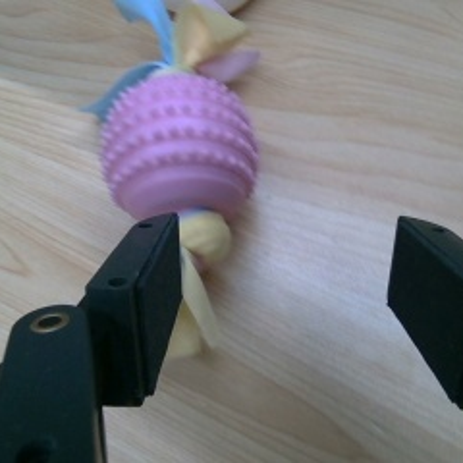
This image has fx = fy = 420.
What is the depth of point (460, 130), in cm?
19.5
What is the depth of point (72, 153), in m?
0.193
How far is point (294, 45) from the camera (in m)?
0.222
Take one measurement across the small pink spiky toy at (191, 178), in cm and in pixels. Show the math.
Actual span ≈ 5.1 cm
Edge pixels: (105, 178), (255, 178)
Span in the image = 255 - 105 = 150 px
